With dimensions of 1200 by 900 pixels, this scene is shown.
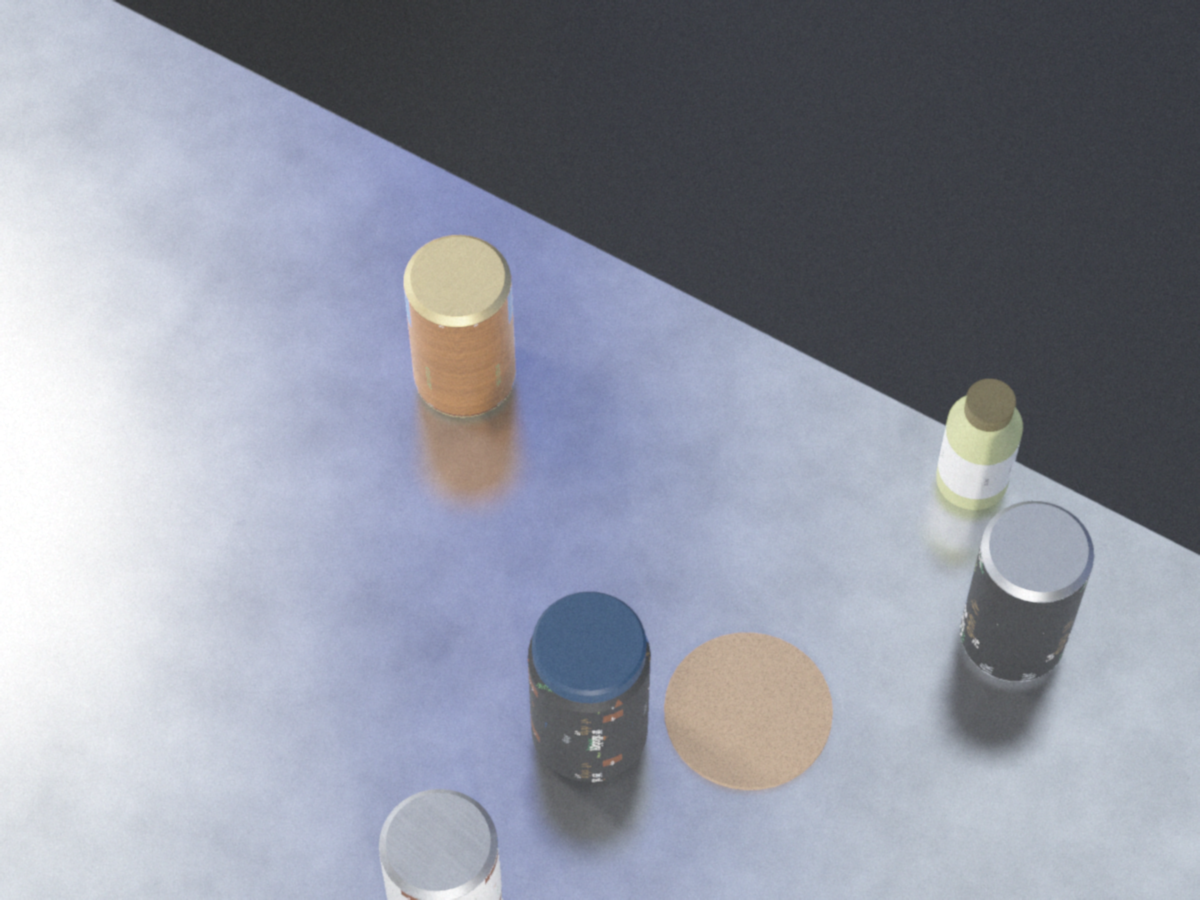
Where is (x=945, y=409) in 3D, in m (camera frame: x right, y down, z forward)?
(0.329, -0.039, 2.817)

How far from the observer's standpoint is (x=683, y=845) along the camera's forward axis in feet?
5.80

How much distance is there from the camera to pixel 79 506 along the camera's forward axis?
1.88 m

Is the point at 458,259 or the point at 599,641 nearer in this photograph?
the point at 599,641

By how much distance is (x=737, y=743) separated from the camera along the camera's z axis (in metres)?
1.79

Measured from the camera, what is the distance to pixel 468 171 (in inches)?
115.99

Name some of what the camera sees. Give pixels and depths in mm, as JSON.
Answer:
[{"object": "coaster", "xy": [748, 711], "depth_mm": 1804}, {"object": "bottle", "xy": [980, 446], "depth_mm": 1810}]

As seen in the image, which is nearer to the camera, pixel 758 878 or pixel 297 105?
pixel 758 878

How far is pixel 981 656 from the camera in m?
1.80

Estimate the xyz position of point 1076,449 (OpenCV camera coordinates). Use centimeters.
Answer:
(45.0, 0.0, 279.7)

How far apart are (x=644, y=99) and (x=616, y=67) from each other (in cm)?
4.8

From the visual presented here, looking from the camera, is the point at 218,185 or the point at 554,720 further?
the point at 218,185

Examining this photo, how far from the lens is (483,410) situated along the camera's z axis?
1.90m

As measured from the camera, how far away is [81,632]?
1.83m

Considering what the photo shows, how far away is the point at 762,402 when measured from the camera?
1.91 metres

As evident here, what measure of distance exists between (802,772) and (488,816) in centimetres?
23.2

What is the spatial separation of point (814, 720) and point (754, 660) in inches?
2.10

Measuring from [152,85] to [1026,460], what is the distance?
42.18 inches
